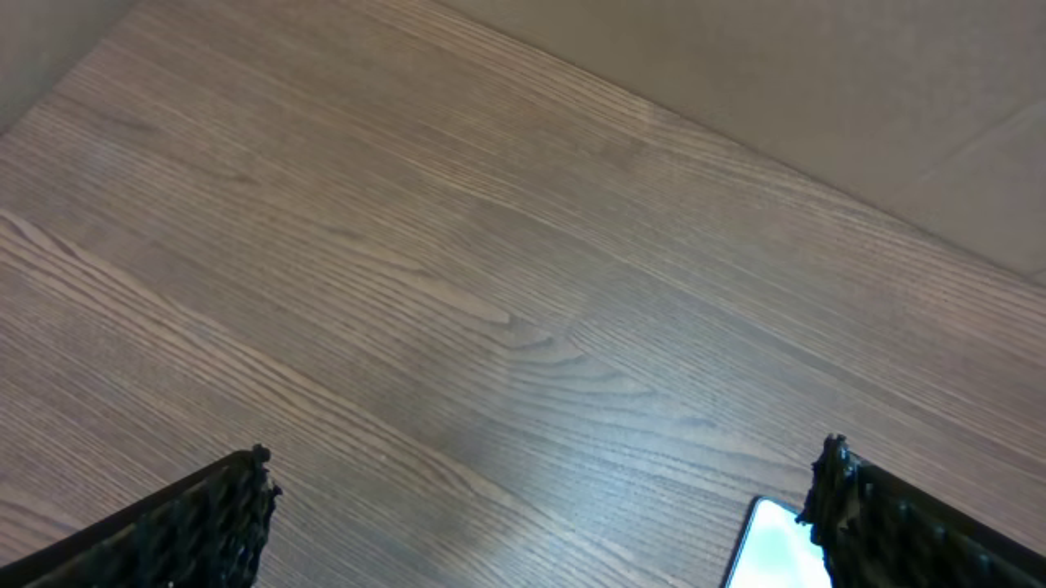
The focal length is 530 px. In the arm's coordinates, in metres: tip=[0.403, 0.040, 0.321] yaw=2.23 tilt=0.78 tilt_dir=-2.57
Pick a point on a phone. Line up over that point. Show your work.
Phone: pixel (778, 561)
Where the gripper would land: (484, 472)
Gap right in the image ≈ 0.221 m
Gap up in the image ≈ -0.060 m
Image right, in the arm's axes = (cos(yaw), sin(yaw)) = (cos(2.23), sin(2.23)) = (-0.612, 0.790)
Image up, in the arm's axes = (-sin(yaw), cos(yaw)) = (-0.790, -0.612)
Move = gap right × image right + gap up × image up = 0.221 × (-0.612, 0.790) + (-0.060) × (-0.790, -0.612) = (-0.088, 0.211) m
Goal = tip + move = (0.403, 0.040) + (-0.088, 0.211) = (0.315, 0.251) m
Length of the move = √((-0.088)² + 0.211²) = 0.229 m
Lined up before moving (within 0.02 m)? 0.229 ≥ 0.02, so no
